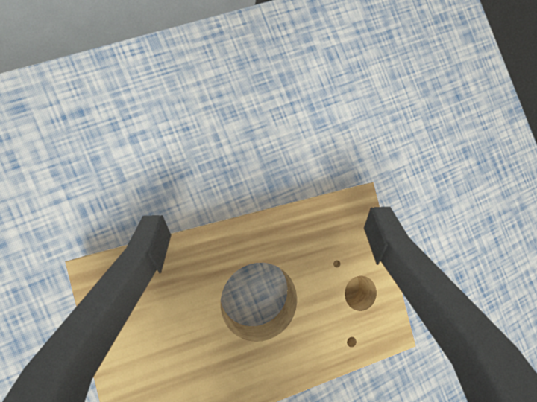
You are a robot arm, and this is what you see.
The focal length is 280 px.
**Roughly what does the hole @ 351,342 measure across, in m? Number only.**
0.006

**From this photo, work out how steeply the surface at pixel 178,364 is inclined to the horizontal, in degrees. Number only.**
0

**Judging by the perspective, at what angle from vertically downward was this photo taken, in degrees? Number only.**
11

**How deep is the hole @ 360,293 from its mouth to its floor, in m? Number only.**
0.023

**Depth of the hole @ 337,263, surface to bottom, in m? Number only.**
0.004

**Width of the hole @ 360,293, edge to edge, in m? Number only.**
0.022

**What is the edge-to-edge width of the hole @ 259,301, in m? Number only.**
0.046

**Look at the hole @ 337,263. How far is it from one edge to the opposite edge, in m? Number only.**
0.005

